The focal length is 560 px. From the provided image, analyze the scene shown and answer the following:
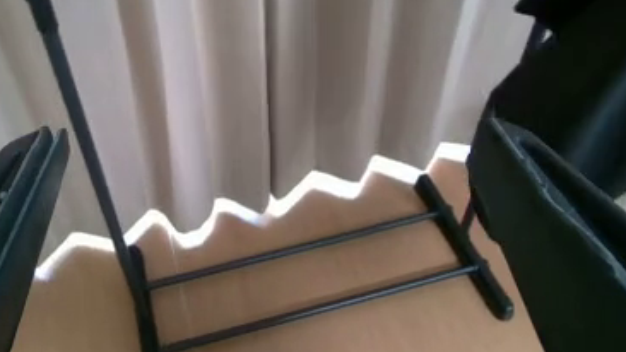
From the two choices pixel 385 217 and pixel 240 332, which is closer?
pixel 240 332

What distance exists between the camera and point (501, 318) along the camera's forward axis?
4.227ft

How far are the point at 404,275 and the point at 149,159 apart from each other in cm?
64.2

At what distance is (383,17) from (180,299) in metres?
0.760

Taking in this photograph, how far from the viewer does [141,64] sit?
1.007 meters

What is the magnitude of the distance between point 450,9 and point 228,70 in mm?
468

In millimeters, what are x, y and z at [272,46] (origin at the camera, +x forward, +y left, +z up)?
(1067, 80, 247)

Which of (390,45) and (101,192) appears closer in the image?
(101,192)

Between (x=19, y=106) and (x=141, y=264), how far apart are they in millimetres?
484

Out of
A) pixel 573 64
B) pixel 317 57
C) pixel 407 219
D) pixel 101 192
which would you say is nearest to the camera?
pixel 573 64

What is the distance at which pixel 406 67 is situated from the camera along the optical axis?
1.316m

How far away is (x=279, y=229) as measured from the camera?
1.414 m

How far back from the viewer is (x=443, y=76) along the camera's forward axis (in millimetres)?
1304

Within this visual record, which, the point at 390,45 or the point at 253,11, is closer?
the point at 253,11

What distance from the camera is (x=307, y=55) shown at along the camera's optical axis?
1165 mm

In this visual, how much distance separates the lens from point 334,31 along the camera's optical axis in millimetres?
1152

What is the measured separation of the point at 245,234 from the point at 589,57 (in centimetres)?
95.8

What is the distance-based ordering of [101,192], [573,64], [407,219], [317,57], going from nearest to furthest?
1. [573,64]
2. [101,192]
3. [317,57]
4. [407,219]

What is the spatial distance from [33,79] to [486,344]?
41.62 inches

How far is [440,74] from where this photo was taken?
4.271 feet

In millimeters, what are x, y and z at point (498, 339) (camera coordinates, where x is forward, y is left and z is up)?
(1261, -384, -344)

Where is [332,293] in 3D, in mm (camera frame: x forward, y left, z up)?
(1308, -39, -266)

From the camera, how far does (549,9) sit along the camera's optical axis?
2.148 feet
